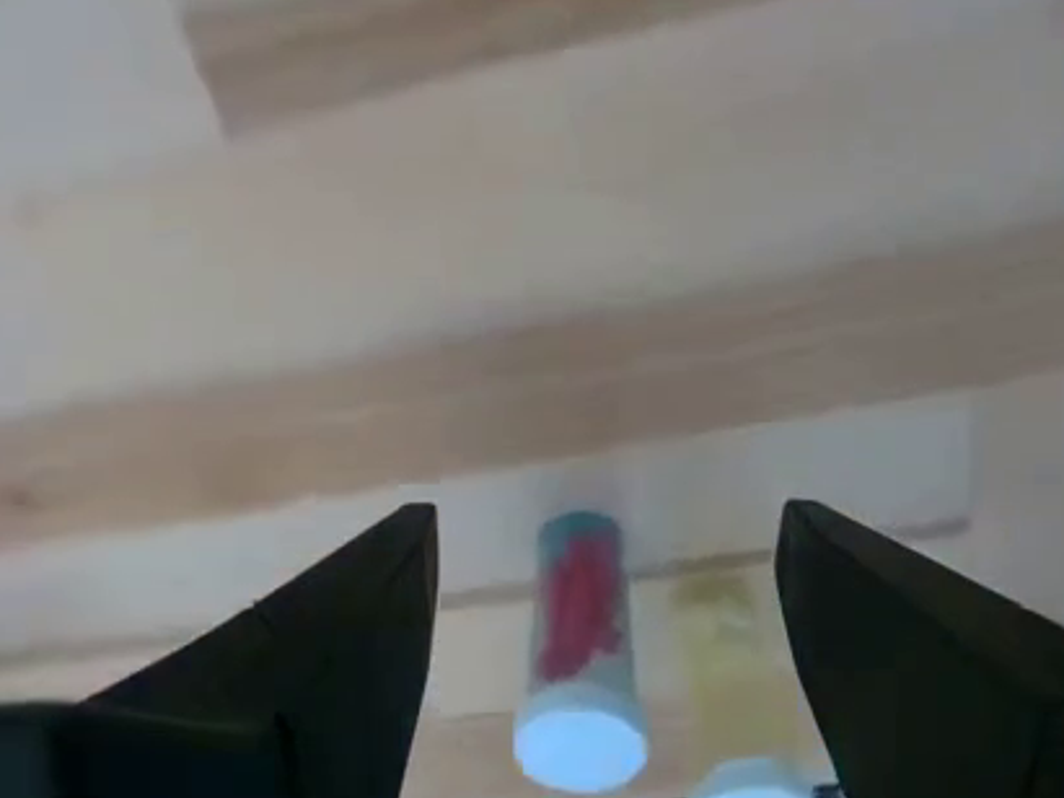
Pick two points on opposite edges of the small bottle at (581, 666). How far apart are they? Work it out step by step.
Actual size ≈ 6.4 cm
Endpoints: (581, 514), (581, 794)
Apparent size = 794 − 514 = 280 px
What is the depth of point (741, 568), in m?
0.217
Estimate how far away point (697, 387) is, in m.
0.188
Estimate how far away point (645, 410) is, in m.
0.192
